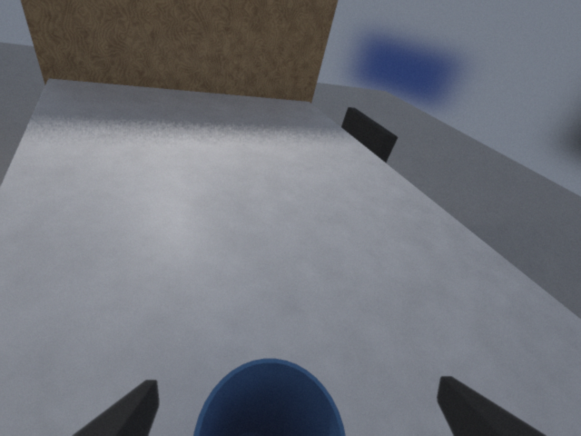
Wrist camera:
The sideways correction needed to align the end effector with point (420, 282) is 0.21 m right.
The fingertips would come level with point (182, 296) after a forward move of 0.23 m.
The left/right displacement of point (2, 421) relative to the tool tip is 0.22 m left.
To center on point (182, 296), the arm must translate left.
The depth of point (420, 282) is 0.44 m.
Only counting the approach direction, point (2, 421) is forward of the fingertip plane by 0.11 m.
